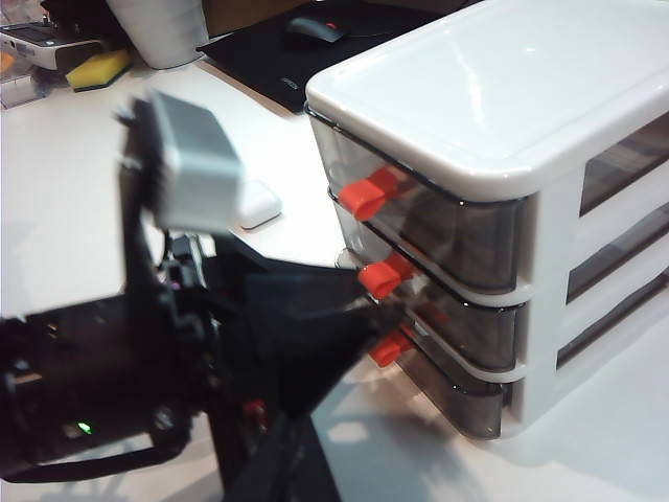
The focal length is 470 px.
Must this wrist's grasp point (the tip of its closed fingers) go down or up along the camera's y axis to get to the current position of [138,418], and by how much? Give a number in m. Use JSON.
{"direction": "down", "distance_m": 0.024}

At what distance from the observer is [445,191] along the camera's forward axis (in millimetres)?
158

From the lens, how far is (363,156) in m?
0.202

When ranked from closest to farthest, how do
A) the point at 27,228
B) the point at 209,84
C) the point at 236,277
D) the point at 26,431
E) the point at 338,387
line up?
the point at 26,431 < the point at 236,277 < the point at 338,387 < the point at 27,228 < the point at 209,84

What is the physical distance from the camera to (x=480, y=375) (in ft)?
0.679

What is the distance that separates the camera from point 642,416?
0.768 ft

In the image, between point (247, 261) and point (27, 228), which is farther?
point (27, 228)

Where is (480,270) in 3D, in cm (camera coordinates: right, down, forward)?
(5.0, 0.8, 17.1)

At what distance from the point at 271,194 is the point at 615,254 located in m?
0.277

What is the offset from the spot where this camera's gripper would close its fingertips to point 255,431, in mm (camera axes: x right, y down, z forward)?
(-21, 27, 74)

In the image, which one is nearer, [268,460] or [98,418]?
[268,460]

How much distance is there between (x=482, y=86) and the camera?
189 mm

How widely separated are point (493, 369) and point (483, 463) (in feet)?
0.200

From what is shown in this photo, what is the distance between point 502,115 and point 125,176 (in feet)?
0.409

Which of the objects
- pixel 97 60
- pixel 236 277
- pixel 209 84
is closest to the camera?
pixel 236 277

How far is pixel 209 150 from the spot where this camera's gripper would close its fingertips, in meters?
0.081

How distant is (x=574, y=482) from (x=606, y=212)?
0.126m

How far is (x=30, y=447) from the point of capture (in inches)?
6.47

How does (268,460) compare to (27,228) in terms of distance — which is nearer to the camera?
(268,460)

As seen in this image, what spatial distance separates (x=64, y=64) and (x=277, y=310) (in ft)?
2.832

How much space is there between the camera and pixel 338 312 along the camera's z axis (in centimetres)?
21.0

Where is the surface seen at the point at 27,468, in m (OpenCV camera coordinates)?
(-0.111, 0.077, 0.168)

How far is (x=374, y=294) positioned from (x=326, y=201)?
0.211 meters

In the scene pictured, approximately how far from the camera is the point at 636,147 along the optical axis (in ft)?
0.632

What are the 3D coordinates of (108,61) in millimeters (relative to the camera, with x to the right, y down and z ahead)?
(-413, -334, 849)

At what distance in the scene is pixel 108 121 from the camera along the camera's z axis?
69.2 cm

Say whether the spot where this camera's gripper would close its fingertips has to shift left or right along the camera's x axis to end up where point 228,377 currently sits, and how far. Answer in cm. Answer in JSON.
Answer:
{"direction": "left", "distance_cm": 2.9}
